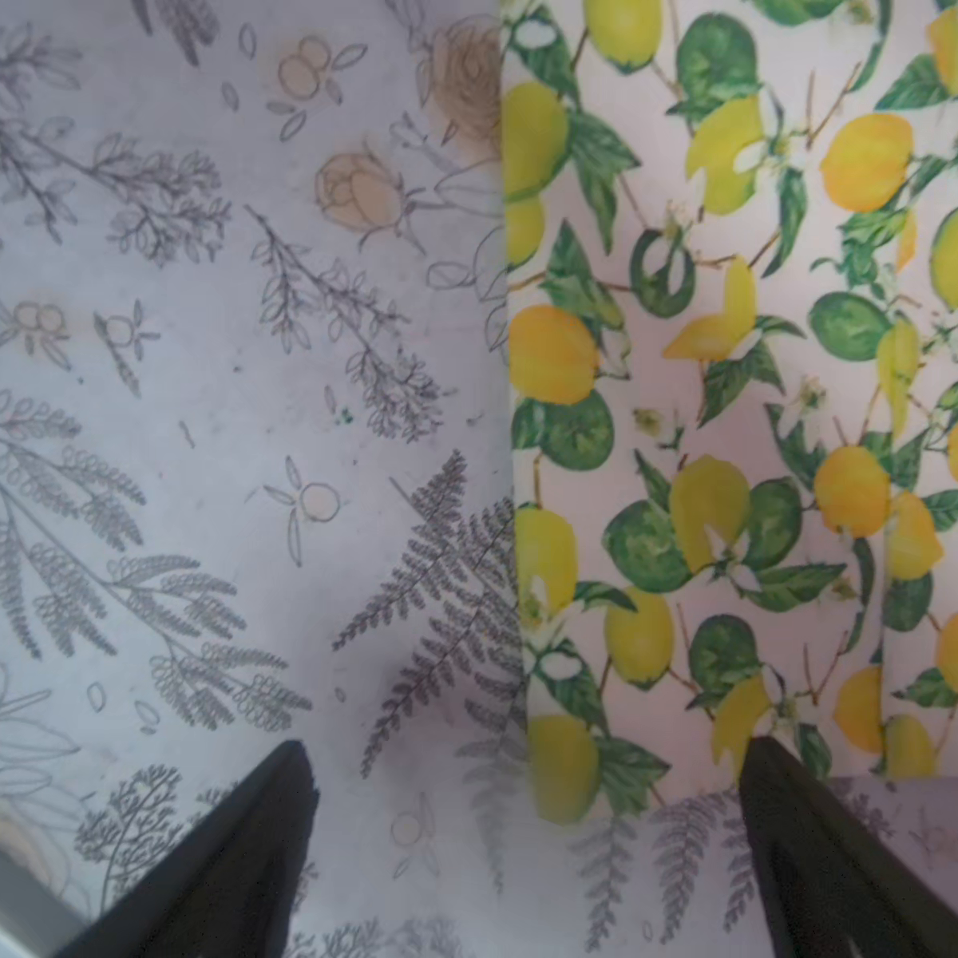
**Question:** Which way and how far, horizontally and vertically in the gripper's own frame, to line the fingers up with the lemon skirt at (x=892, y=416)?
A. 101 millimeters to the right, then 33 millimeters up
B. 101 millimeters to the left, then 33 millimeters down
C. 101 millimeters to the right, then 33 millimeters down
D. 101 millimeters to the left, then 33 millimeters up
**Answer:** A. 101 millimeters to the right, then 33 millimeters up

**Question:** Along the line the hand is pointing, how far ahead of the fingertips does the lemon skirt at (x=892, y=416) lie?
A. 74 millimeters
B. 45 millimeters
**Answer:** A. 74 millimeters

